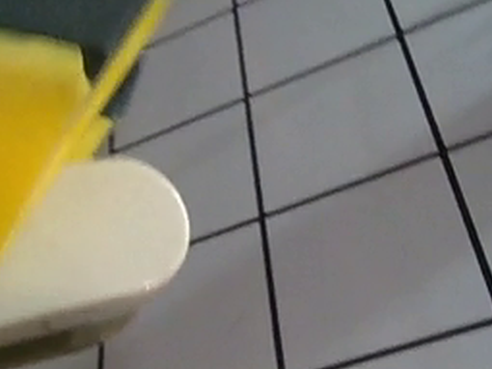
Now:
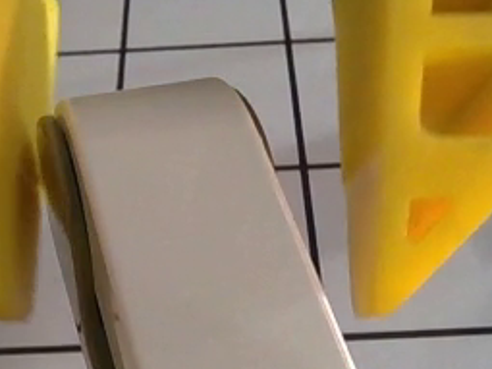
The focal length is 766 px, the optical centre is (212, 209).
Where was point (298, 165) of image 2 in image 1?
[436, 152]
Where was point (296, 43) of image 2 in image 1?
[408, 33]
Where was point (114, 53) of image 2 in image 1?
[239, 103]
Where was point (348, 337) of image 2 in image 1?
out of view
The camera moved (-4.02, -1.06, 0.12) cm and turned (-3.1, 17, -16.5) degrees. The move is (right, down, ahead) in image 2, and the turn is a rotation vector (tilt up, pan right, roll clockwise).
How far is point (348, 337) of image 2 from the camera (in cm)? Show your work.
Same point in image 1: out of view, so can't triangulate
Depth ~ 33.7 cm
